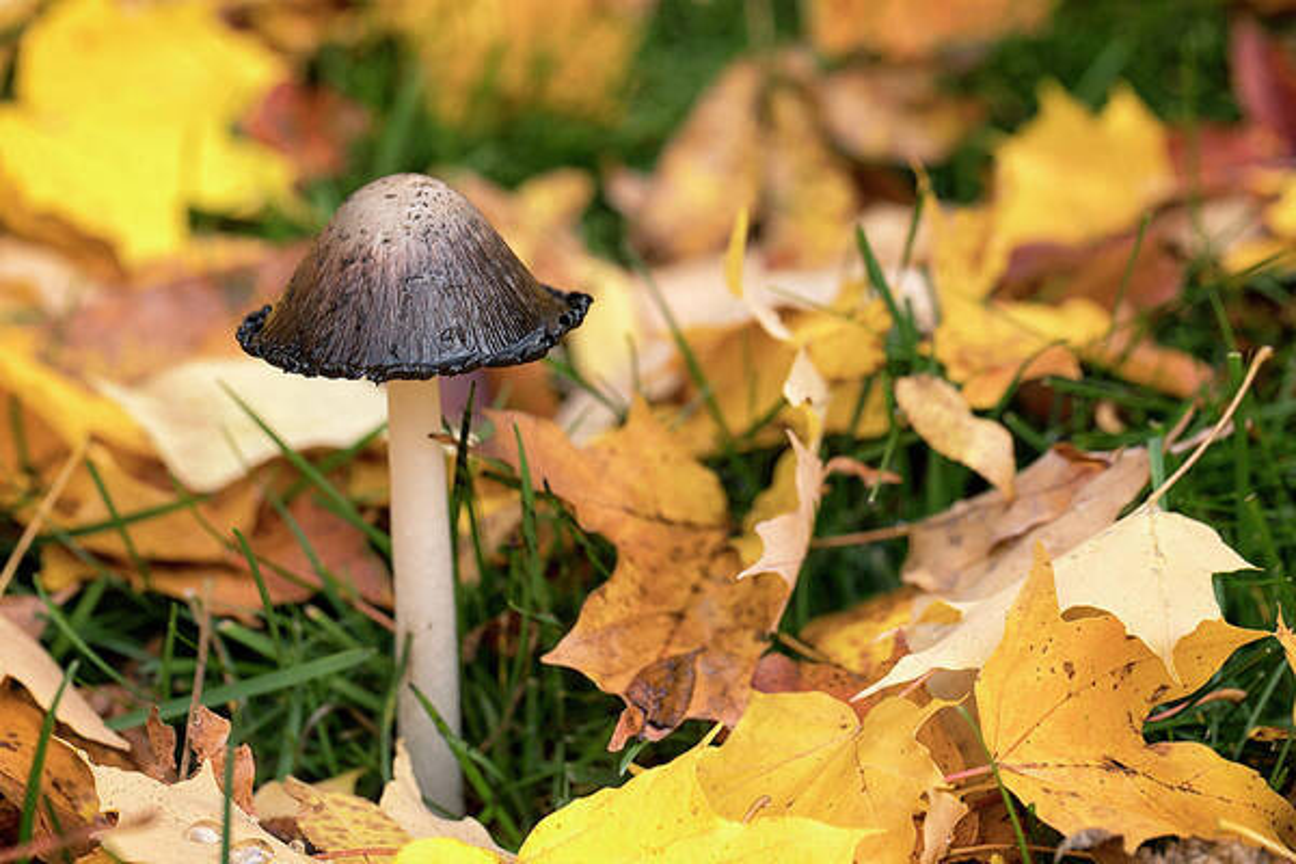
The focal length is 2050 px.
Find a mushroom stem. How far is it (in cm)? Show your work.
Position in the image: (422, 582)
Opposite edges: (409, 383), (443, 806)
Apparent size = √((443 - 409)² + (806 - 383)²) = 424 px
Physical size ≈ 8.2 cm
Distance from the camera = focal length · physical size / apparent size = 2050 · 8.2 / 424 = 39.6 cm
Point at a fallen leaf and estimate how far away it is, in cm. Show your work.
Position in the image: (655, 575)
Opposite edges: (551, 424), (729, 722)
Apparent size = √((729 - 551)² + (722 - 424)²) = 347 px
Physical size ≈ 6.9 cm
Distance from the camera = focal length · physical size / apparent size = 2050 · 6.9 / 347 = 40.8 cm
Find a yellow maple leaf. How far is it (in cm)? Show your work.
Position in the image: (1100, 731)
Opposite edges: (1001, 646), (1288, 843)
Apparent size = √((1288 - 1001)² + (843 - 646)²) = 348 px
Physical size ≈ 6.0 cm
Distance from the camera = focal length · physical size / apparent size = 2050 · 6.0 / 348 = 35.3 cm
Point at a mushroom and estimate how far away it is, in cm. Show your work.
Position in the image: (411, 335)
Opposite edges: (402, 176), (437, 802)
Apparent size = √((437 - 402)² + (802 - 176)²) = 627 px
Physical size ≈ 11.1 cm
Distance from the camera = focal length · physical size / apparent size = 2050 · 11.1 / 627 = 36.3 cm
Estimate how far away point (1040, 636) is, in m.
0.351
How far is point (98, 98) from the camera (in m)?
0.616
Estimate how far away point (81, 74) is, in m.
0.613
